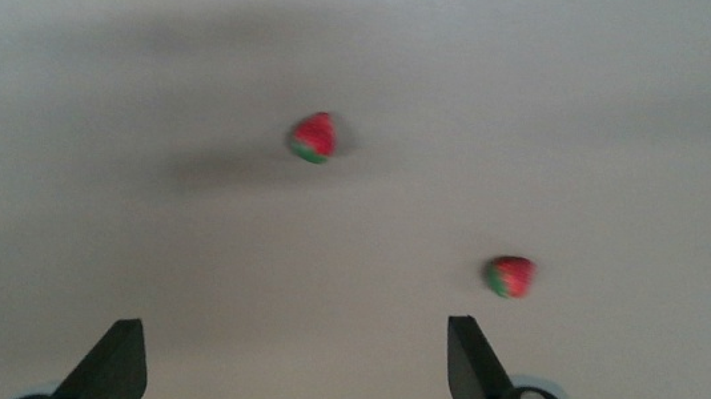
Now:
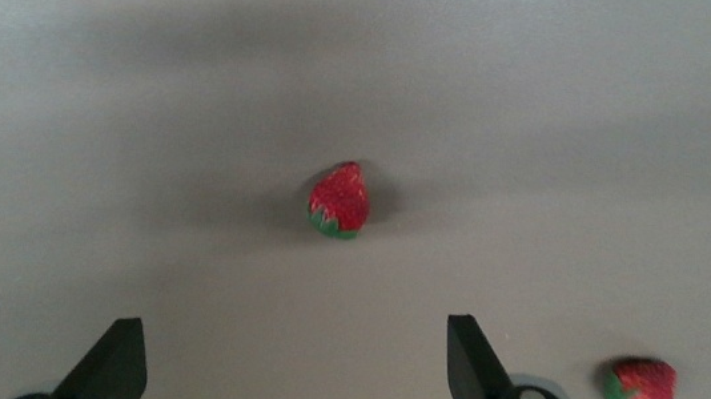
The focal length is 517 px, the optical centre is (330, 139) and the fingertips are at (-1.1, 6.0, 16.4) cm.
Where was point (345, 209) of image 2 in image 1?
[319, 141]
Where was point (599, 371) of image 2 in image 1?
[485, 265]
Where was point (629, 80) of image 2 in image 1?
[508, 66]
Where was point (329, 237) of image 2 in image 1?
[307, 161]
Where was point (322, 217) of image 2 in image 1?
[303, 146]
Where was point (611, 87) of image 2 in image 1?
[497, 70]
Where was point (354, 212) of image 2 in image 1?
[326, 143]
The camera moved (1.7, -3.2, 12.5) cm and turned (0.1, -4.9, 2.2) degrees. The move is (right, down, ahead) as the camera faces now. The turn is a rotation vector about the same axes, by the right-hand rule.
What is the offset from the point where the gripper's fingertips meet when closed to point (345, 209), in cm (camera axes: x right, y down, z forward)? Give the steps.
Match in image 1: (319, 141)
Lens distortion: small
With the camera's turn undone = (319, 141) rotated by (-0.1, 4.9, -2.2) degrees = (363, 141)
Disparity in y = 141 - 209 = -68 px
Pixels from centre = 141 - 139 = 2 px
Depth = (focal length · move down - pixels from centre · move ahead) / disparity = (517 · (-3.2) - 2 · 12.5) / (-68) = (-1654.4 - 25) / (-68) = -1679.4 / (-68) = 24.7 cm
Right of the camera = (x - centre x) · depth / focal length = (345 - 330) · 24.7 / 517 = 0.7 cm
Down from the camera = (y - centre y) · depth / focal length = (209 - 139) · 24.7 / 517 = 3.3 cm
Offset = (right, down, depth) - fingertips = (0.7, 3.3, 24.7) - (-1.1, 6.0, 16.4) = (1.8, -2.7, 8.3) cm
Would closing now pinch that exact spot? no
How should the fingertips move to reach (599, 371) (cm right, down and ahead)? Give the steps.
Match in image 1: (485, 265)
Lens distortion: small
With the camera's turn undone = (485, 265) rotated by (-0.1, 4.9, -2.2) degrees = (540, 263)
Disparity in y = 263 - 371 = -108 px
Pixels from centre = 263 - 139 = 124 px
Depth = (focal length · move down - pixels from centre · move ahead) / disparity = (517 · (-3.2) - 124 · 12.5) / (-108) = (-1654.4 - 1550) / (-108) = -3204.4 / (-108) = 29.7 cm
Right of the camera ≈ 15.7 cm
Down from the camera ≈ 13.5 cm
Offset = (right, down, depth) - fingertips = (15.7, 13.5, 29.7) - (-1.1, 6.0, 16.4) = (16.8, 7.5, 13.3) cm
Would closing now pinch that exact spot? no
